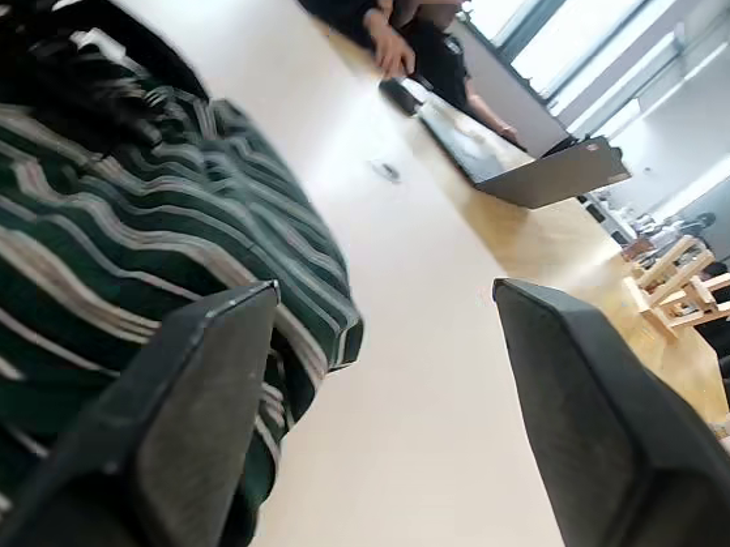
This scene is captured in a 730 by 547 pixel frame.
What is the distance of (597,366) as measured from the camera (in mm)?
60

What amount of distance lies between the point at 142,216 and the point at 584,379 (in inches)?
7.12

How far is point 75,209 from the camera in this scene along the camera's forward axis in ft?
0.552

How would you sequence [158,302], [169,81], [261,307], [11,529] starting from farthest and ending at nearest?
[169,81] → [158,302] → [261,307] → [11,529]

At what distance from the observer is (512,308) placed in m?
0.092

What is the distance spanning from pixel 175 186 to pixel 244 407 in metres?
0.149

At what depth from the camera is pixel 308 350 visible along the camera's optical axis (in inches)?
6.93

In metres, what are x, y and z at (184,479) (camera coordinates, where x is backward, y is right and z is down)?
(-0.061, -0.028, 0.032)

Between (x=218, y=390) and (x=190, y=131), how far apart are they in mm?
227

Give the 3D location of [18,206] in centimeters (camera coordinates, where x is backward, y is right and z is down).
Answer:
(-16.3, -13.9, -2.7)

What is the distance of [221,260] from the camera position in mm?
167

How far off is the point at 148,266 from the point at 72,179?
0.072 m

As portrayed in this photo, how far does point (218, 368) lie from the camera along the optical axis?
0.071 metres

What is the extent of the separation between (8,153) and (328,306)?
156 millimetres

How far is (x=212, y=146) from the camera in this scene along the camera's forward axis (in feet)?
0.821

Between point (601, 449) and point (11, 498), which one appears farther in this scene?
point (11, 498)

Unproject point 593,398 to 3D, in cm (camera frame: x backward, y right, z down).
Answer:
(-6.0, 3.5, 1.9)

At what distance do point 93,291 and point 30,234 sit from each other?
33 millimetres

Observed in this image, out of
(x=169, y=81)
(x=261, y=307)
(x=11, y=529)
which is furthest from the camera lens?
(x=169, y=81)

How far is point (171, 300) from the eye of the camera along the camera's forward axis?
0.157 m

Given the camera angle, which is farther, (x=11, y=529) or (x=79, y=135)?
(x=79, y=135)

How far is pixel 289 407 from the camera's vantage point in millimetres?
173

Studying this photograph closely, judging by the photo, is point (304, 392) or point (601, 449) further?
point (304, 392)
